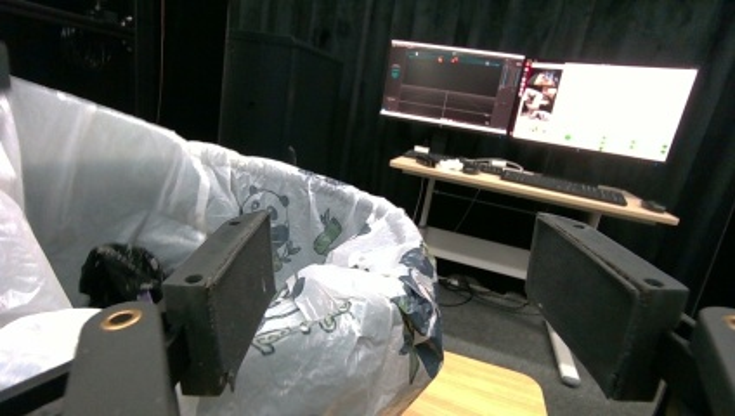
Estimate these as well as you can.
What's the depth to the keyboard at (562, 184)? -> ~1.48 m.
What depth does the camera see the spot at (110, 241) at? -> ~0.27 m.
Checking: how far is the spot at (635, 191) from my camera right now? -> ~1.76 m.
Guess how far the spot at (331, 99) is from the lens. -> ~2.00 m.
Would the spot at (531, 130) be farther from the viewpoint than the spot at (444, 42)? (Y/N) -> N.
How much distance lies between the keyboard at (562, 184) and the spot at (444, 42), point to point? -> ~0.96 m.
